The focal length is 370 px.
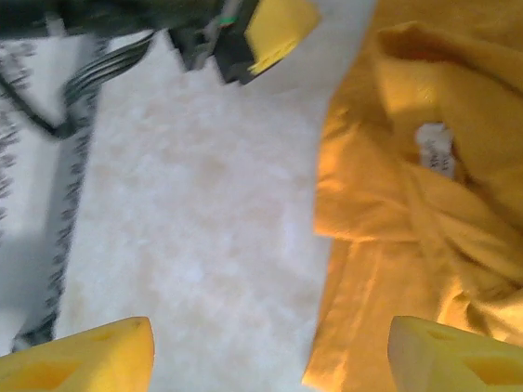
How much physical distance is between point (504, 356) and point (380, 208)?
15.3cm

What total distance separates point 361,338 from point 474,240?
99mm

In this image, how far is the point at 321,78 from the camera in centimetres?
25.8

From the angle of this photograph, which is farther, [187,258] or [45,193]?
[45,193]

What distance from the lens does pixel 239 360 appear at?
0.928 ft

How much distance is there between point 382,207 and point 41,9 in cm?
18.8

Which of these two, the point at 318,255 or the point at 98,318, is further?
the point at 98,318

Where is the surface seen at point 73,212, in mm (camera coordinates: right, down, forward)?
(-211, 18, 412)

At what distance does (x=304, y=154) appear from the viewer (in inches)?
10.33

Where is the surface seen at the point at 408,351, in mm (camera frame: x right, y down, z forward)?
(33, 35, 82)

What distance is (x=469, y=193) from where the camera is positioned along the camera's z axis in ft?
0.60

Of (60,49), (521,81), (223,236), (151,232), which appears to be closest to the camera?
(521,81)

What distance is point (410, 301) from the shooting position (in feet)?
0.71

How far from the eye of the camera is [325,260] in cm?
25.1

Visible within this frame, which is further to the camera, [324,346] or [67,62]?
[67,62]

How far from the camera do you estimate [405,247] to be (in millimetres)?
218

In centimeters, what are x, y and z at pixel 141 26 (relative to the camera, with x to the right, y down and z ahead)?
(-4.7, -6.6, 14.2)

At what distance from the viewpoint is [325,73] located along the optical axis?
0.26m

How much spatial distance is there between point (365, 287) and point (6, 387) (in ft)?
0.67

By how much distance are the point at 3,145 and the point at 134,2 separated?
34.1 cm

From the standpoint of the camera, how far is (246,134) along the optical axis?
28.8 centimetres

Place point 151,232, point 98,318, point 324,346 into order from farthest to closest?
point 98,318 > point 151,232 > point 324,346

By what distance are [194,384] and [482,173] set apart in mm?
268
